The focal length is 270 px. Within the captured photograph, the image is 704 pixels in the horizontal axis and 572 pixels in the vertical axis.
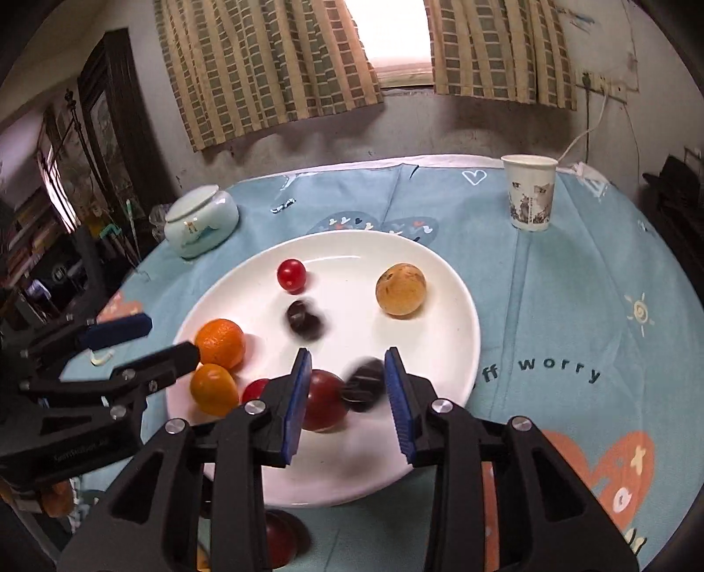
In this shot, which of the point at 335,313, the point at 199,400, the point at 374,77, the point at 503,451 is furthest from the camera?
the point at 374,77

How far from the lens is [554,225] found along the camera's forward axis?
0.837 feet

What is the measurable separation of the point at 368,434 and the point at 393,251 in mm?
163

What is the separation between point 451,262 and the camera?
0.842 ft

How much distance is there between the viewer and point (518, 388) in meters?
0.150

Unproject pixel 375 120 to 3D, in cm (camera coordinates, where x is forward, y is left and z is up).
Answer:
(83.1, -9.7, 59.4)

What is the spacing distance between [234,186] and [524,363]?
68.8 centimetres

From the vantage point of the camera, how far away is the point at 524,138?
683mm

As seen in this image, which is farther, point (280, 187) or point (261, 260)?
point (280, 187)

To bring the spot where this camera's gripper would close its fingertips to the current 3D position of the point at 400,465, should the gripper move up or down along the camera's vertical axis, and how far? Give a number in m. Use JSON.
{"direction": "down", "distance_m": 0.052}

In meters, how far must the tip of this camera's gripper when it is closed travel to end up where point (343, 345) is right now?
0.084

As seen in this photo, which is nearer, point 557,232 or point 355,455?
point 355,455

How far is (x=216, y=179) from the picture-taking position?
1188mm

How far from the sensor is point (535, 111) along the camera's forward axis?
0.596 metres

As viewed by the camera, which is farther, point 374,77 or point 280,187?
point 374,77

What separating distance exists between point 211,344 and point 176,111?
4.698ft

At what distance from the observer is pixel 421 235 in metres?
0.298

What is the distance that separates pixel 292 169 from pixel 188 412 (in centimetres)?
107.9

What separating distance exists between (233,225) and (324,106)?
2.016 feet

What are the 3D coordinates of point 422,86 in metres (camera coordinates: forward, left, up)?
(0.693, -0.246, 0.668)

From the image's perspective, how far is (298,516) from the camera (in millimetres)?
120

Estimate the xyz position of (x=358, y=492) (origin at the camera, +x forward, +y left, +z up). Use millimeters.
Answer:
(104, -5, -100)

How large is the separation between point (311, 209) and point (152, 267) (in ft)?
1.045

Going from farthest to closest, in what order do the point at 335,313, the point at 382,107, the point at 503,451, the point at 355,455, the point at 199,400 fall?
the point at 382,107, the point at 335,313, the point at 199,400, the point at 355,455, the point at 503,451

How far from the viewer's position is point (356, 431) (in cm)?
15.5

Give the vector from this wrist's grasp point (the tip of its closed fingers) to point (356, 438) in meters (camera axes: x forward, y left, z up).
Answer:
(0.022, -0.004, -0.058)

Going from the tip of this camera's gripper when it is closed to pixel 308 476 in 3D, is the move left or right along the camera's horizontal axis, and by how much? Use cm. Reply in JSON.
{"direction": "left", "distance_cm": 2.6}
